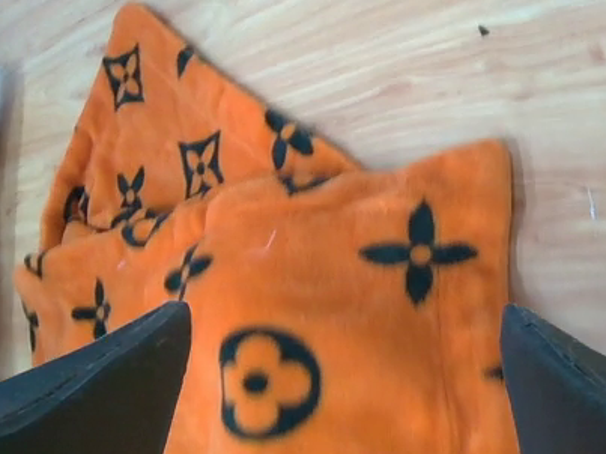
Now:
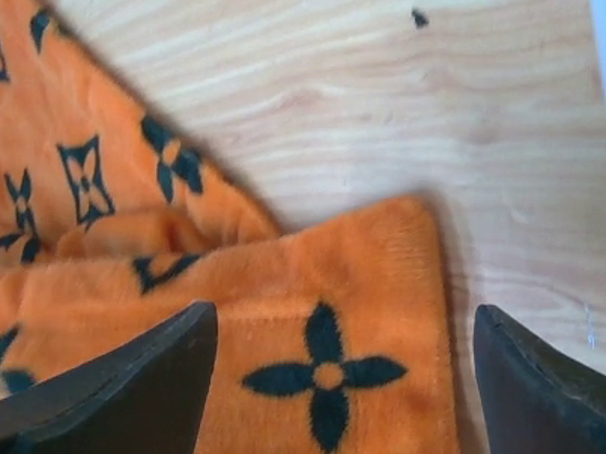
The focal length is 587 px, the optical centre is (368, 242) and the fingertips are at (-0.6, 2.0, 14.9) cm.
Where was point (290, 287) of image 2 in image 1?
[401, 191]
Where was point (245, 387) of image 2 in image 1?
[361, 255]
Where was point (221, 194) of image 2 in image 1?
[328, 154]
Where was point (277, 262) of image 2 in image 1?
[390, 178]
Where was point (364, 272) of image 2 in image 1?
[458, 182]
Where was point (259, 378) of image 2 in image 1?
[372, 249]
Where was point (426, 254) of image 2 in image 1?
[503, 174]
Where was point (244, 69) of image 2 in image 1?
[352, 73]
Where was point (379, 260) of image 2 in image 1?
[471, 175]
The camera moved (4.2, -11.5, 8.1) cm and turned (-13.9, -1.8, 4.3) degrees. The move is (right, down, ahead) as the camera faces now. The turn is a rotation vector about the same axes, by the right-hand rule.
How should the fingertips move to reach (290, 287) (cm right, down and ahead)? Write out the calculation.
In image 1: (401, 191)
Lens distortion: small
Without the rotation = (401, 191) rotated by (13.9, 1.8, -4.3) degrees = (412, 38)
Parallax in y = 38 - 287 = -249 px
Pixels from centre = 38 - 242 = -204 px
Depth = (focal length × move down - pixels from centre × move ahead) / parallax = (587 × (-11.5) - (-204) × 8.1) / (-249) = (-6750.5 - (-1652.4)) / (-249) = -5098.1 / (-249) = 20.5 cm
Right of the camera = (x - centre x) × depth / focal length = (290 - 368) × 20.5 / 587 = -2.7 cm
Down from the camera = (y - centre y) × depth / focal length = (287 - 242) × 20.5 / 587 = 1.6 cm
Offset = (right, down, depth) - fingertips = (-2.7, 1.6, 20.5) - (-0.6, 2.0, 14.9) = (-2.1, -0.4, 5.6) cm
Between the fingers? no
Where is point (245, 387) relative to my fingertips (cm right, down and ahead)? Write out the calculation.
In image 1: (361, 255)
Lens distortion: small
Without the rotation = (361, 255) rotated by (13.9, 1.8, -4.3) degrees = (375, 110)
Parallax in y = 110 - 387 = -277 px
Pixels from centre = 110 - 242 = -132 px
Depth = (focal length × move down - pixels from centre × move ahead) / parallax = (587 × (-11.5) - (-132) × 8.1) / (-277) = (-6750.5 - (-1069.2)) / (-277) = -5681.3 / (-277) = 20.5 cm
Right of the camera = (x - centre x) × depth / focal length = (245 - 368) × 20.5 / 587 = -4.3 cm
Down from the camera = (y - centre y) × depth / focal length = (387 - 242) × 20.5 / 587 = 5.1 cm
Offset = (right, down, depth) - fingertips = (-4.3, 5.1, 20.5) - (-0.6, 2.0, 14.9) = (-3.7, 3.1, 5.6) cm
Between the fingers? no
